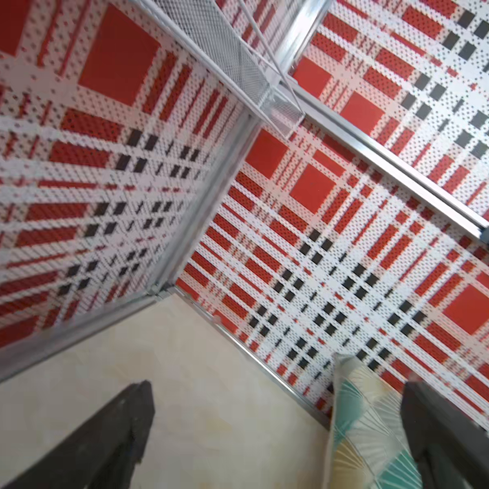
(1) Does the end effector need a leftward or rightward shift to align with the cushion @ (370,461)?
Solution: right
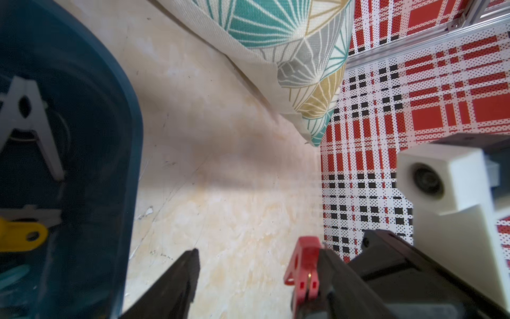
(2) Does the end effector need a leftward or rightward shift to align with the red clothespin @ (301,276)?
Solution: right
